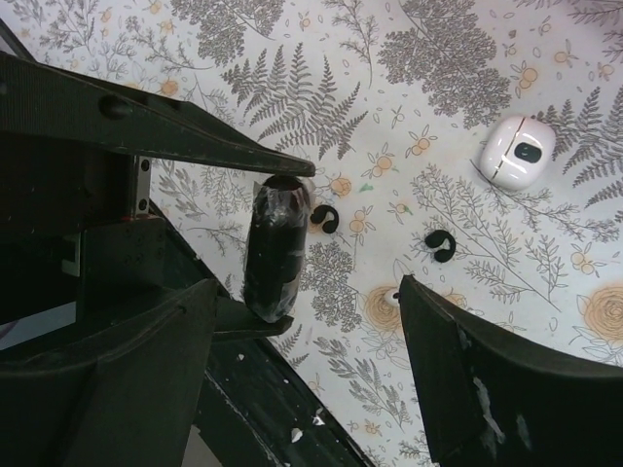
the black earbud at (435, 238) depth from viewpoint: 32 cm
side offset the black earbud at (435, 238): right 10 cm
